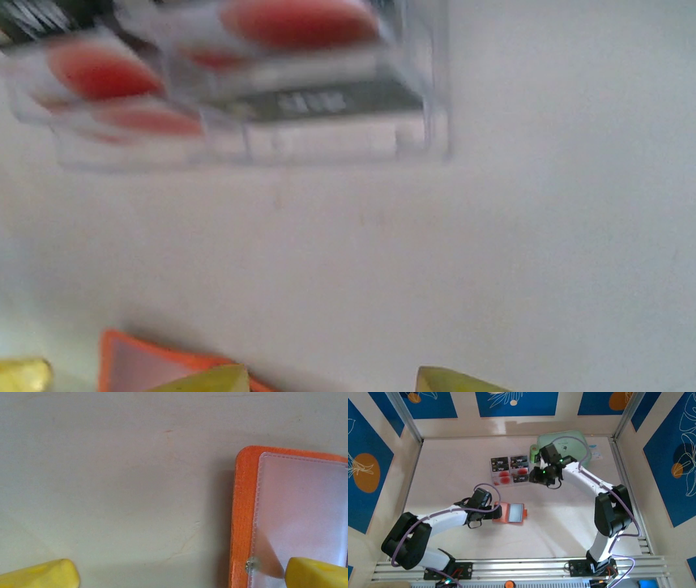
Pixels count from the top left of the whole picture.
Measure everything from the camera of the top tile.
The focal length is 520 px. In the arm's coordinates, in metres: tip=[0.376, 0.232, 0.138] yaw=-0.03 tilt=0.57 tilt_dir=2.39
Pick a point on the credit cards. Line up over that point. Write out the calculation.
Credit cards: at (288, 19)
Going straight down, the gripper lands at: (468, 262)
Offset right in the image: about -0.050 m
Offset up in the image: about 0.088 m
Image right, in the arm's axes = (cos(yaw), sin(yaw)) = (cos(-0.03), sin(-0.03)) = (1.000, -0.030)
Image up, in the arm's axes = (-sin(yaw), cos(yaw)) = (0.030, 1.000)
Move = offset right * image right + offset up * image up = -0.050 * (1.000, -0.030) + 0.088 * (0.030, 1.000) = (-0.047, 0.089) m
Target = tip + move = (0.376, 0.232) + (-0.047, 0.089) = (0.329, 0.321) m
Distance to move = sqrt((-0.047)^2 + 0.089^2) = 0.101 m
Lined up before moving (within 0.02 m)? 0.101 >= 0.02, so no
